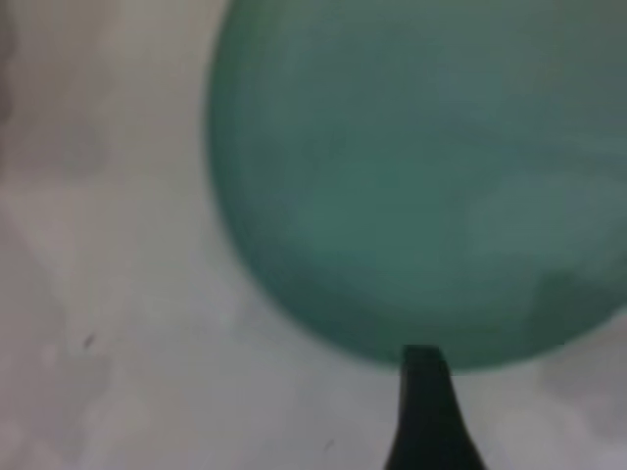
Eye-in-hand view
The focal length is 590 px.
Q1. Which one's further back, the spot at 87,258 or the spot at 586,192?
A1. The spot at 87,258

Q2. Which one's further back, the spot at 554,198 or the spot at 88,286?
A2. The spot at 88,286

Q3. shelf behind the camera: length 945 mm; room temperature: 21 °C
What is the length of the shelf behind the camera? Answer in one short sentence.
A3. The shelf behind the camera is 945 mm long.

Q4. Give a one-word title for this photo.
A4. Plate

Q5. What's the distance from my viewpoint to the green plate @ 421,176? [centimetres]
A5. 25.1 centimetres

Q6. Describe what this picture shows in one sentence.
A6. A blurry close-up shows a round green plate-like object on a pale surface, with a dark gripper tip poking in from below.

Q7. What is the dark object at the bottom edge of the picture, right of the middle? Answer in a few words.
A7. a dark gripper finger

